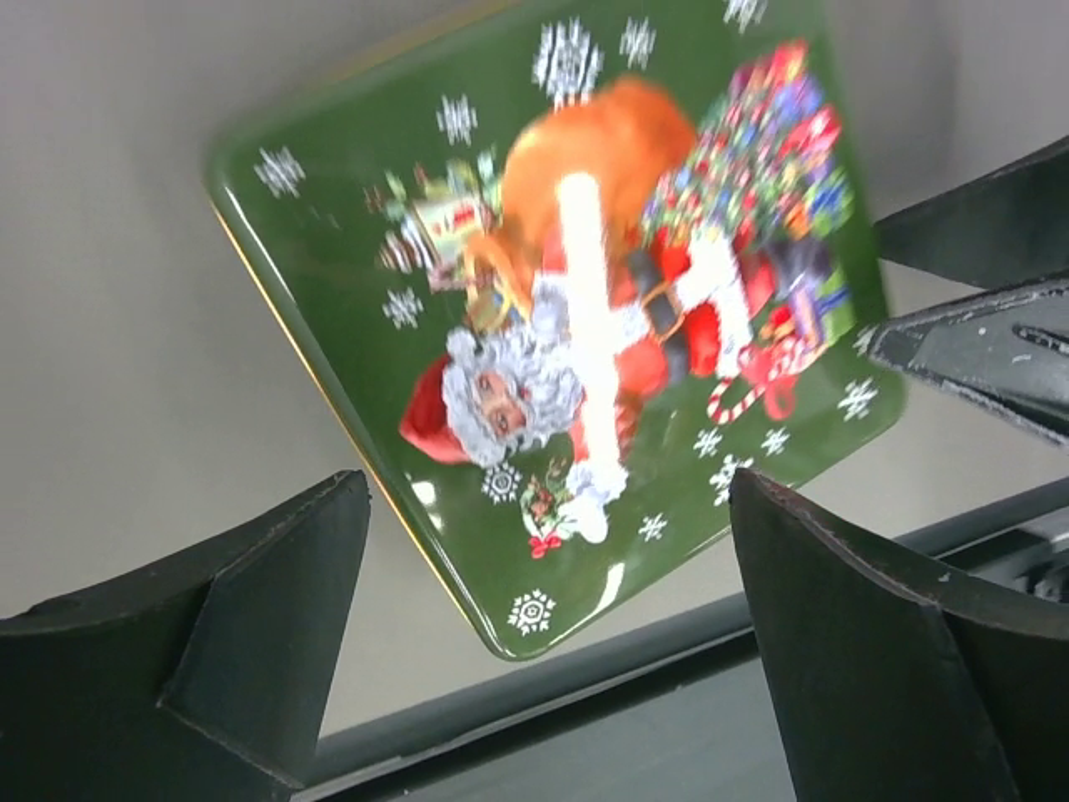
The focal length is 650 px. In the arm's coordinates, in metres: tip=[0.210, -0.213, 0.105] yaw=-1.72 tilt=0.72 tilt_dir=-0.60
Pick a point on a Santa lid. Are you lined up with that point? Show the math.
Santa lid: at (425, 426)
Where the gripper would land, going straight down: (508, 449)
Gap right in the image: about -0.022 m
Gap up in the image: about 0.009 m
Image right, in the arm's axes = (cos(yaw), sin(yaw)) = (cos(-1.72), sin(-1.72)) = (-0.149, -0.989)
Image up, in the arm's axes = (-sin(yaw), cos(yaw)) = (0.989, -0.149)
Move = gap right * image right + gap up * image up = -0.022 * (-0.149, -0.989) + 0.009 * (0.989, -0.149) = (0.012, 0.020) m
New position = tip + move = (0.210, -0.213) + (0.012, 0.020) = (0.222, -0.193) m
Length of the move = sqrt(0.012^2 + 0.020^2) = 0.023 m
Lined up (within 0.02 m)? 0.023 >= 0.02, so no
